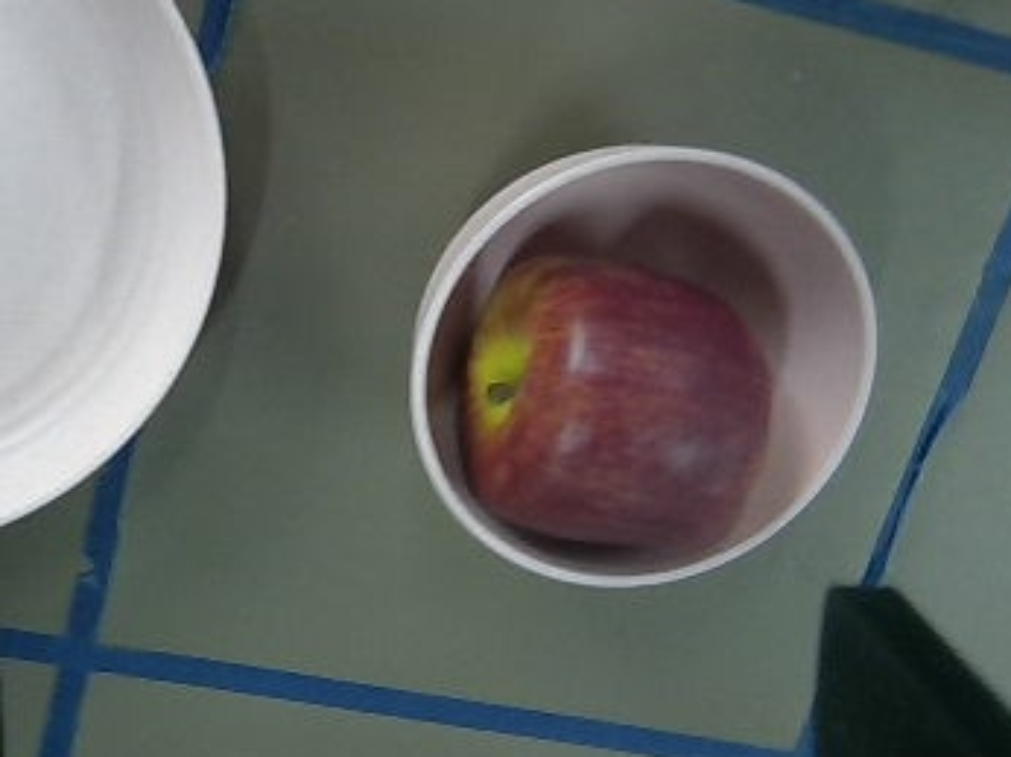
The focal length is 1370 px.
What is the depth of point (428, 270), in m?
0.389
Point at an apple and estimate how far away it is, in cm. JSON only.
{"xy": [615, 390], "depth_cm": 33.1}
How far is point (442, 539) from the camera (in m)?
0.415
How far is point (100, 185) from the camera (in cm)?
36.7
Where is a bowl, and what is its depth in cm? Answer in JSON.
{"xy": [711, 217], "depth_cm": 36.5}
